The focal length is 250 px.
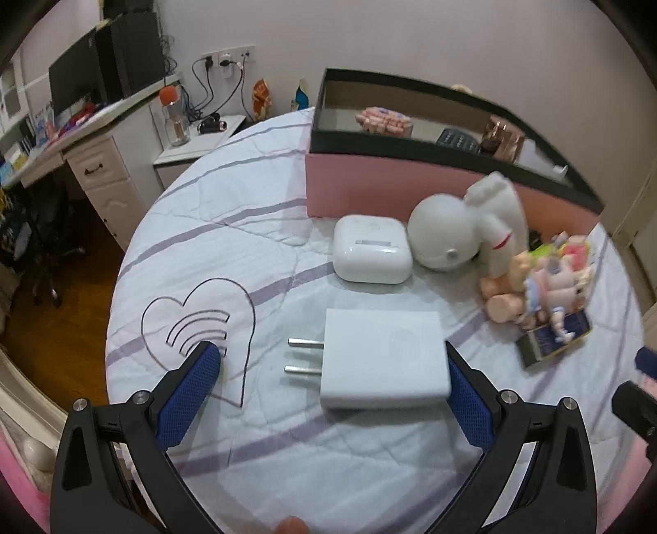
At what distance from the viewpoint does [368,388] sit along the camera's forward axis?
0.270ft

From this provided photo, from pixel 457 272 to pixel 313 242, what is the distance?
0.09 m

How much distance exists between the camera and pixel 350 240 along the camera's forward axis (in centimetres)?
12.8

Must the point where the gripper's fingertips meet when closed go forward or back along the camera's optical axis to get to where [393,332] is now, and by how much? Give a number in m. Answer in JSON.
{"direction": "back", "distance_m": 0.034}

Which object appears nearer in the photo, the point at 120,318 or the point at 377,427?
the point at 377,427

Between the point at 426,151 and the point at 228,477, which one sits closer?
the point at 228,477

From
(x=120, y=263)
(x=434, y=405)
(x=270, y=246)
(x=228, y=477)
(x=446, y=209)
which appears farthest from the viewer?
(x=120, y=263)

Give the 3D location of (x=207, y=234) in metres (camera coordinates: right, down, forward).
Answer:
(-0.073, -0.023, 0.148)

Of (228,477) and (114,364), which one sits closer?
(228,477)

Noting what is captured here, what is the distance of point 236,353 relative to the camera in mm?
106

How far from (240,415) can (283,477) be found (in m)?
0.03

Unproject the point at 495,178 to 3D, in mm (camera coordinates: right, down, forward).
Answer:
(90, -48, 103)

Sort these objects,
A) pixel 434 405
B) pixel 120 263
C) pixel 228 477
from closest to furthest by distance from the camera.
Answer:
1. pixel 228 477
2. pixel 434 405
3. pixel 120 263

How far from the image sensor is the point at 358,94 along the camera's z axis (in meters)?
0.28

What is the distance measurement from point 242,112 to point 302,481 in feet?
4.16

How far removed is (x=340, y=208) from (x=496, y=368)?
0.13 m

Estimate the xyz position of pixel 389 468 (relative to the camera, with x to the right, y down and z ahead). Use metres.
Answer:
(0.027, 0.080, 0.077)

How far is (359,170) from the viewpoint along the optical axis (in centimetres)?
13.4

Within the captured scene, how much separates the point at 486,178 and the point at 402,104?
0.819ft

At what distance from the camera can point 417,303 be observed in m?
0.12

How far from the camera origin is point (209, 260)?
136 mm

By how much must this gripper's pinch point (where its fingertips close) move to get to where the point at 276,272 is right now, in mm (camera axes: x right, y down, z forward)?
(-24, -34, 2)

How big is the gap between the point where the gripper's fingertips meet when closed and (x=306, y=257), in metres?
0.04

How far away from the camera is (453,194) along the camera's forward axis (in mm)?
139

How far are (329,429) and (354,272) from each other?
75 millimetres

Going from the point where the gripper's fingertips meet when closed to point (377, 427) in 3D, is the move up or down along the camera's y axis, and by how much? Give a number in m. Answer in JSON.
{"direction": "down", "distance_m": 0.030}

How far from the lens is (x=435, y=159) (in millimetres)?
124
